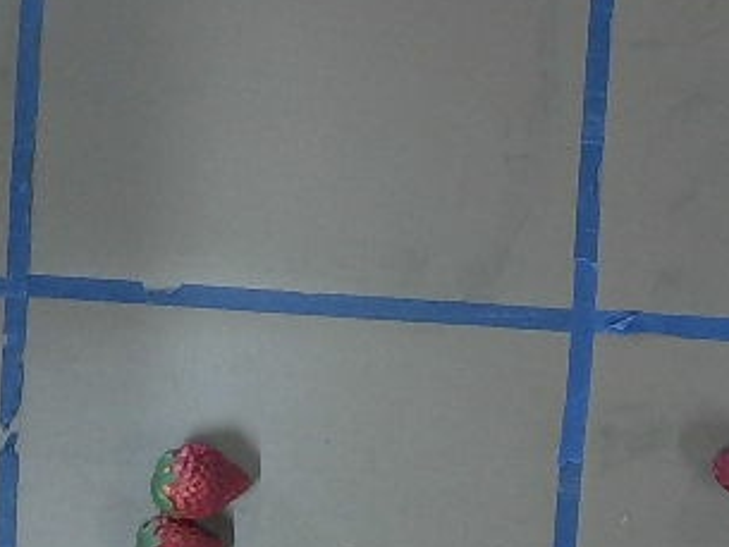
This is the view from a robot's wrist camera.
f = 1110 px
| distance camera to the spot at (99, 354) | 495 millimetres |
| dist the spot at (123, 385) to the spot at (51, 8) | 164 millimetres |
| the spot at (123, 385) camera distance | 495 millimetres |
| Euclidean the spot at (225, 412)–the spot at (452, 232) | 125 millimetres |
| estimated depth of the spot at (476, 232) | 470 millimetres |
